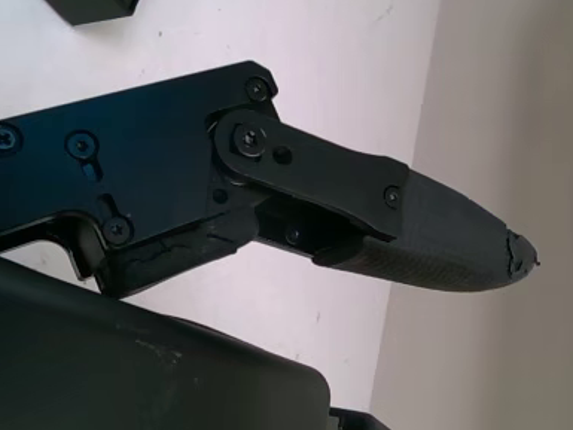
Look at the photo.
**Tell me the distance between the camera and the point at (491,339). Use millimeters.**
642

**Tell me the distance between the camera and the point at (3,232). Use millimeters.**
72

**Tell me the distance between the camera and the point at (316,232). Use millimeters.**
105

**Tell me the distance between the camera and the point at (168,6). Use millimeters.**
348

